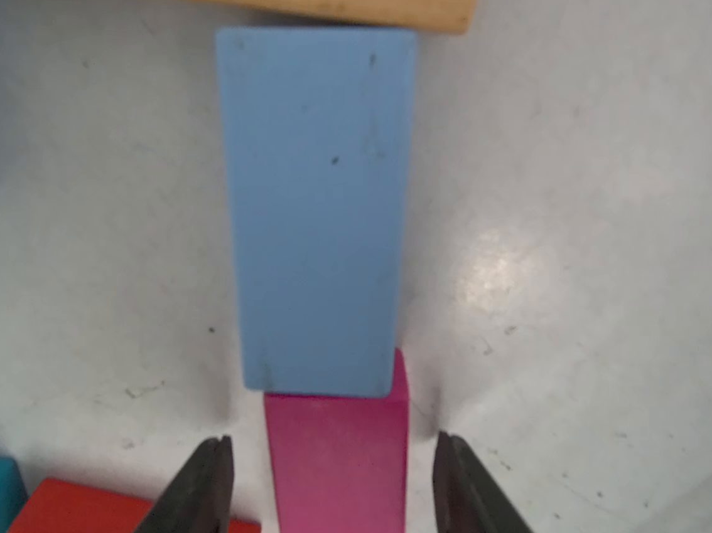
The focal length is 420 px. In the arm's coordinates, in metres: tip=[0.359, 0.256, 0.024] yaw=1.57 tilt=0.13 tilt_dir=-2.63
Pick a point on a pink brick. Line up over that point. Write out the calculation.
Pink brick: at (338, 496)
Where the gripper would land: (339, 461)
Gap right in the picture ≈ 0.001 m
Gap up in the picture ≈ 0.003 m
Picture right, in the arm's axes = (cos(yaw), sin(yaw)) = (cos(1.57), sin(1.57)) = (0.001, 1.000)
Picture up, in the arm's axes = (-sin(yaw), cos(yaw)) = (-1.000, 0.001)
Move = gap right × picture right + gap up × picture up = 0.001 × (0.001, 1.000) + 0.003 × (-1.000, 0.001) = (-0.003, 0.001) m
Target = tip + move = (0.359, 0.256) + (-0.003, 0.001) = (0.356, 0.257) m
Distance to move = √((-0.003)² + 0.001²) = 0.003 m
Lined up before the move (within 0.02 m)? 0.003 < 0.02, so yes
